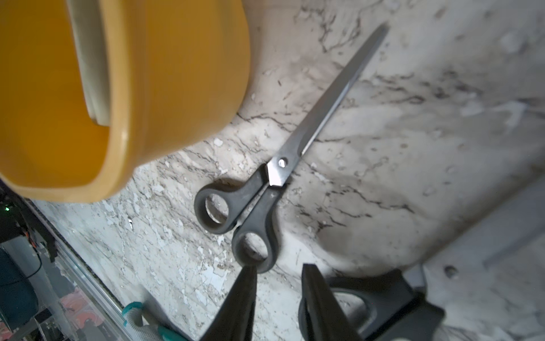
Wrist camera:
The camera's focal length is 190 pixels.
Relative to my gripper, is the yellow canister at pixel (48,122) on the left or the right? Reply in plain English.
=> To line up with the yellow canister at pixel (48,122), the gripper must shift left.
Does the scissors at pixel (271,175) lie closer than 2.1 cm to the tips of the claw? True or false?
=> False
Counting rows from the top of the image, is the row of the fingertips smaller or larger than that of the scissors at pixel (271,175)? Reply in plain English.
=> The row number is larger for the fingertips.
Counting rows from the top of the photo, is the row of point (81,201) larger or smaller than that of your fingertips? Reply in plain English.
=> The row number is smaller for point (81,201).
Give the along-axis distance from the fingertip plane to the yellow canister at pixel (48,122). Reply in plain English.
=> Along where the gripper points, the separation between its tips and the yellow canister at pixel (48,122) is 6.4 cm.
